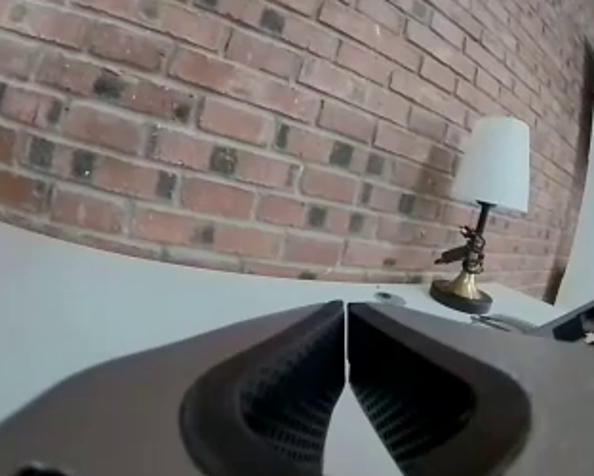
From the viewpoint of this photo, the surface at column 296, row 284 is 49 cm away.
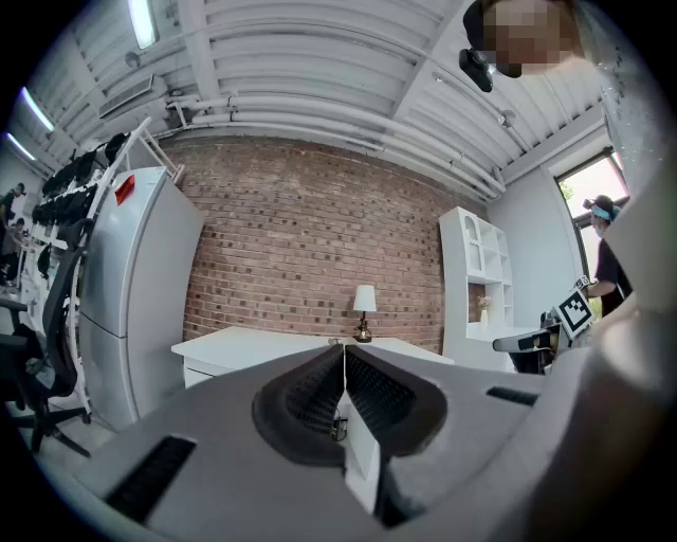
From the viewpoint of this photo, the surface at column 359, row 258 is 125 cm away.
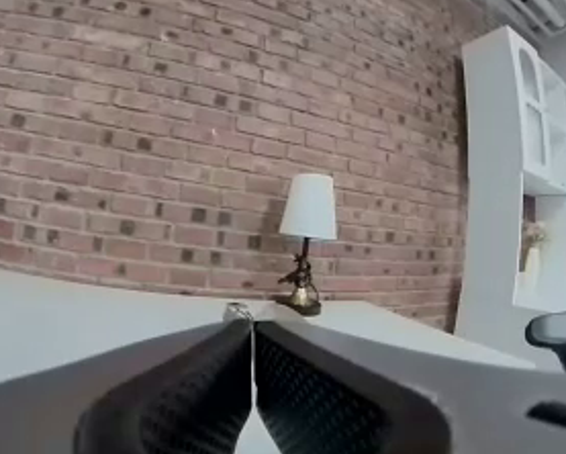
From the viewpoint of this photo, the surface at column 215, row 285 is 88 cm away.
